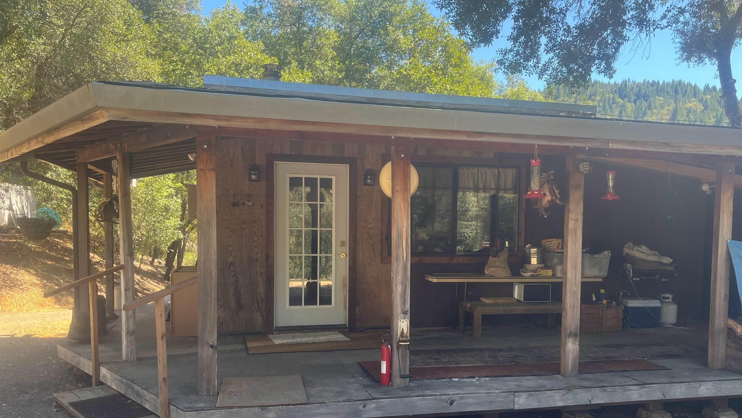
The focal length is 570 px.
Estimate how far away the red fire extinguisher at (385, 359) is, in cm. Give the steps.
Endpoints: (385, 334), (385, 385)
Real span ≈ 40.2 cm
Span in the image = 385 - 334 = 51 px
Depth = focal length * real span / span in the image = 570 * 40.2 / 51 = 449.3 cm
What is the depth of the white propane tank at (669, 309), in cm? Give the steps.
Endpoints: (669, 293), (668, 324)
Real span ≈ 39.5 cm
Span in the image = sqrt((669 - 668)^2 + (324 - 293)^2) = 31 px
Depth = focal length * real span / span in the image = 570 * 39.5 / 31 = 726.3 cm
